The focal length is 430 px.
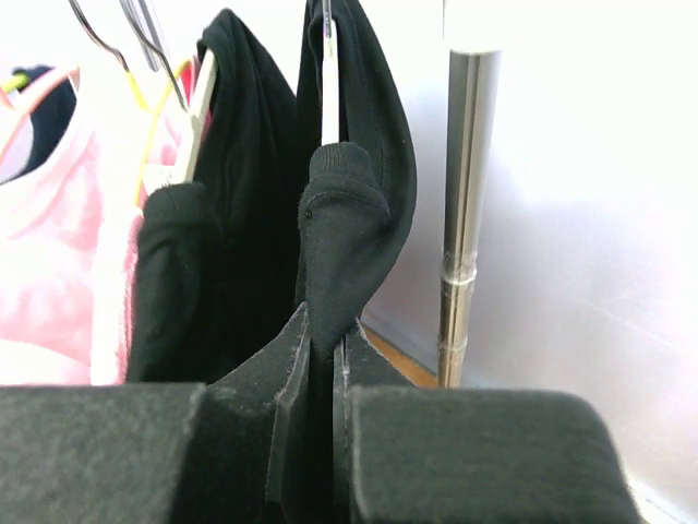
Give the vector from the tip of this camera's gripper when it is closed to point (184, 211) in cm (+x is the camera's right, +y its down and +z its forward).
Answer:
(-6.5, -4.1, 3.7)

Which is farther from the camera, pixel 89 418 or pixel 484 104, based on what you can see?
pixel 484 104

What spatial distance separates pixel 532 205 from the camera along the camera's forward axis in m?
0.386

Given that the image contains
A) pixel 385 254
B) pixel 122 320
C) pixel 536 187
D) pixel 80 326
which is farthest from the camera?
pixel 536 187

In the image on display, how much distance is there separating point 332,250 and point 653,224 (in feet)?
1.014

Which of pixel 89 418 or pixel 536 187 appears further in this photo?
pixel 536 187

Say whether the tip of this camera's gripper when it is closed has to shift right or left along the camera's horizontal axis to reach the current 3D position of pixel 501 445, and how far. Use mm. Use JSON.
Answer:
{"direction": "right", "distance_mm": 18}

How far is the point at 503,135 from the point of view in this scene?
14.44 inches

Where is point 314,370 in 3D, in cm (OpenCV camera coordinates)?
(-0.8, 2.7, 10.4)

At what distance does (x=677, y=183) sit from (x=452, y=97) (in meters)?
0.222

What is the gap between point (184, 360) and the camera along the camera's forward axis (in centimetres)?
17.6

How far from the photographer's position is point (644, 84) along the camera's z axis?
27.6cm

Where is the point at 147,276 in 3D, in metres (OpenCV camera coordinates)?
(-0.079, 0.007, 0.169)

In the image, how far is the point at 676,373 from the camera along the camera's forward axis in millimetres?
380

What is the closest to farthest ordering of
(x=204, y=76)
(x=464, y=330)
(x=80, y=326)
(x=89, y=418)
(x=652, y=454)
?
(x=89, y=418) → (x=204, y=76) → (x=80, y=326) → (x=464, y=330) → (x=652, y=454)

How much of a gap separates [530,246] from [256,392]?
392mm

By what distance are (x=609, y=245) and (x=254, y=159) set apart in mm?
298

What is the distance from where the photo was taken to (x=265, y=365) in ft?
0.295

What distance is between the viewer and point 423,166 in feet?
1.470

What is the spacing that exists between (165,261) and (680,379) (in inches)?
17.49

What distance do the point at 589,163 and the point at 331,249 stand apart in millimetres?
289

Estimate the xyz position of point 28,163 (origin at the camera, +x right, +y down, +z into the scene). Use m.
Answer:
(-0.191, -0.058, 0.253)

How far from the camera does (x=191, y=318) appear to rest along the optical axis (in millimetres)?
180

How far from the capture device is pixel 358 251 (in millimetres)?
136

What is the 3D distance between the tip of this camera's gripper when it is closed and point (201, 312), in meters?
0.070

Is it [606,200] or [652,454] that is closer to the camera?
[606,200]

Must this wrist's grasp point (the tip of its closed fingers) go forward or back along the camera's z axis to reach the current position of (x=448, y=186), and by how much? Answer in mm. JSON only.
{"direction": "forward", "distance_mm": 71}
